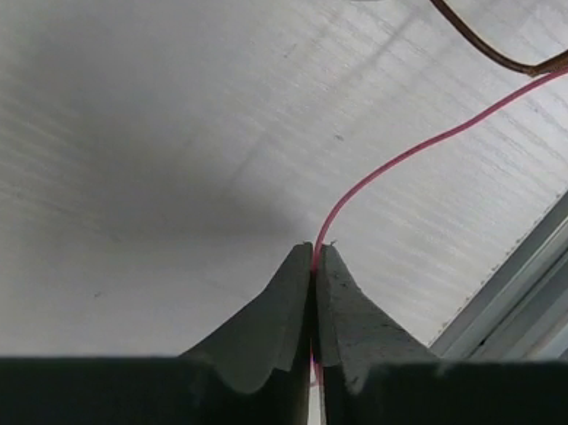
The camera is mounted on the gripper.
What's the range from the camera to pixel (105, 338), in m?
About 0.167 m

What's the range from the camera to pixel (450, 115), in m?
About 0.147 m

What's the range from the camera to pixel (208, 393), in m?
About 0.035 m

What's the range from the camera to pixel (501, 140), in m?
About 0.153 m

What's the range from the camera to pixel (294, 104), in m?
About 0.138 m

